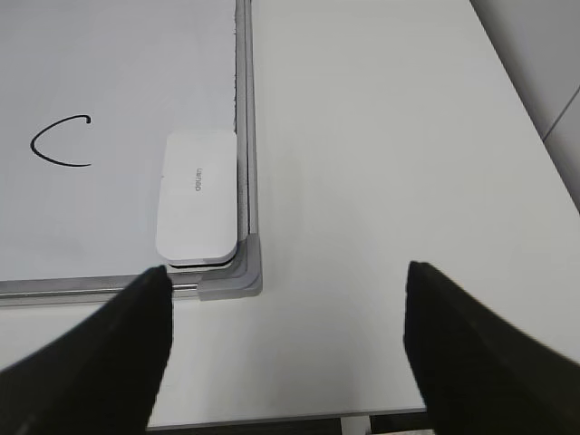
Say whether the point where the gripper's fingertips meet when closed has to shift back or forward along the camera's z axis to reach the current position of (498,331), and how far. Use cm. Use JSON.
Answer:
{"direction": "back", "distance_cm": 3.6}

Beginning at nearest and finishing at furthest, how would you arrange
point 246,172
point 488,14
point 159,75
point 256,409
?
1. point 256,409
2. point 246,172
3. point 159,75
4. point 488,14

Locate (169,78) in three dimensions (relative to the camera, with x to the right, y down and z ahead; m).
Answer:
(-0.130, -0.130, 0.473)

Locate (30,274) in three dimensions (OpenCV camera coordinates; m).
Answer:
(-0.198, 0.055, 0.339)

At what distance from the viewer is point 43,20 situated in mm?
526

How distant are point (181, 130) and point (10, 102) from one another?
6.94 inches

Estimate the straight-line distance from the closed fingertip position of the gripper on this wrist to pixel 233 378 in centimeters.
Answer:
21.2

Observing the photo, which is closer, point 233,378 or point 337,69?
point 233,378

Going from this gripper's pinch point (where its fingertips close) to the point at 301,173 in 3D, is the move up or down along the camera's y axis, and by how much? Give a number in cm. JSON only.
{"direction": "up", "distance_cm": 5.1}

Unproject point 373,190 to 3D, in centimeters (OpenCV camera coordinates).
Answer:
(7.4, -0.9, 40.2)

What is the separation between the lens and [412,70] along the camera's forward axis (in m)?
0.50

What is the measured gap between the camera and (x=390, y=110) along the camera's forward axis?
462mm

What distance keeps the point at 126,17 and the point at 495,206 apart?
0.46m

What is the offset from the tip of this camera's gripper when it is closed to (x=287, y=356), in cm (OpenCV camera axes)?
(-0.2, 8.5, 19.4)

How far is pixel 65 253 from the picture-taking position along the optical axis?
350mm

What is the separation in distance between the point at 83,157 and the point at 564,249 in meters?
0.42

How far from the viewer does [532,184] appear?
0.41m

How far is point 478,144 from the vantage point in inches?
17.22

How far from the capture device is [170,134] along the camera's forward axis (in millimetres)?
390

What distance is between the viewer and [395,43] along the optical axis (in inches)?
20.76

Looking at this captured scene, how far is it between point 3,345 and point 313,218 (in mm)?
247

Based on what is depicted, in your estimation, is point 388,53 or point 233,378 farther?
point 388,53

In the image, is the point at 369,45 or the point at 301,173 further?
the point at 369,45

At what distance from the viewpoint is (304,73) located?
1.613 feet

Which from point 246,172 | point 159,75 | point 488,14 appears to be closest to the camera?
point 246,172

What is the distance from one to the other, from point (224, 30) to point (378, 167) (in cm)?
25.6

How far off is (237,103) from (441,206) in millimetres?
221
